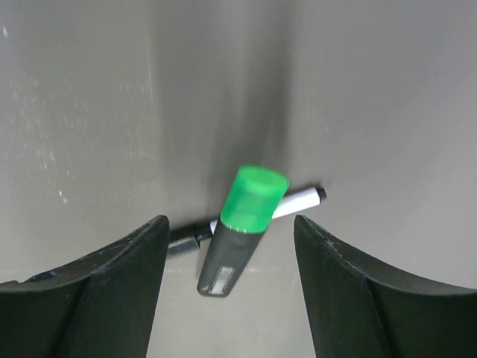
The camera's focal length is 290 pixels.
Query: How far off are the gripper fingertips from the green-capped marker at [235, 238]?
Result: 13 mm.
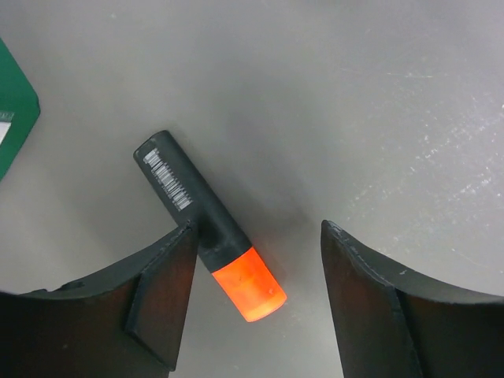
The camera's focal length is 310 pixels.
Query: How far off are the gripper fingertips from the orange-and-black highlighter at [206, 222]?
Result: 25 mm.
